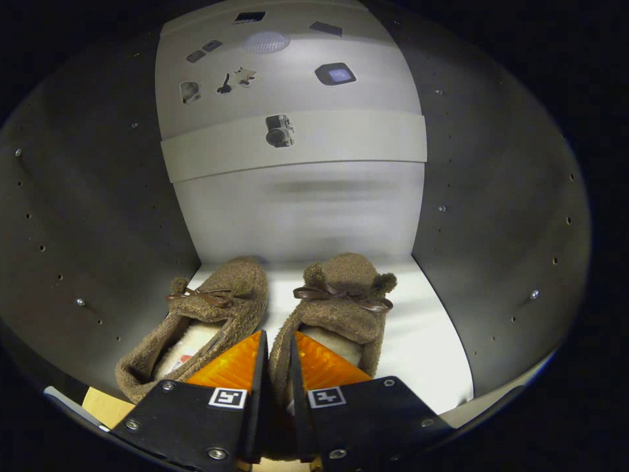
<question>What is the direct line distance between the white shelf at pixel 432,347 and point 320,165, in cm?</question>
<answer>26.0 cm</answer>
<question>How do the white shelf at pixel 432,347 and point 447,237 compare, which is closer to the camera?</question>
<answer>the white shelf at pixel 432,347</answer>
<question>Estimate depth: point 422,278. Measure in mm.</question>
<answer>262 mm</answer>
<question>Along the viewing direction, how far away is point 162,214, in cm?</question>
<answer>22.6 cm</answer>
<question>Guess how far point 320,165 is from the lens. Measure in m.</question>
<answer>0.242 m</answer>
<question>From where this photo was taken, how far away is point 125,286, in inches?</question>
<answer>5.9 in</answer>
